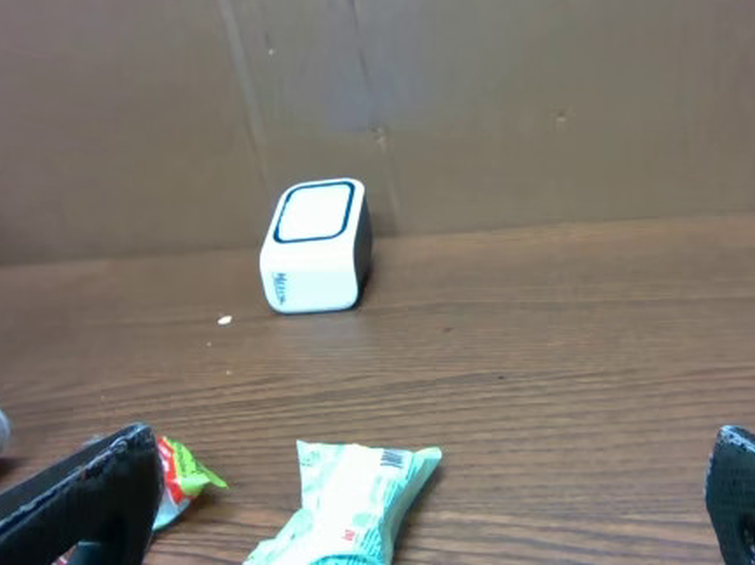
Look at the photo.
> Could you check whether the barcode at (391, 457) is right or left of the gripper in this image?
left
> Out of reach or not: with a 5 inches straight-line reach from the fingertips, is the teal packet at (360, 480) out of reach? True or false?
true
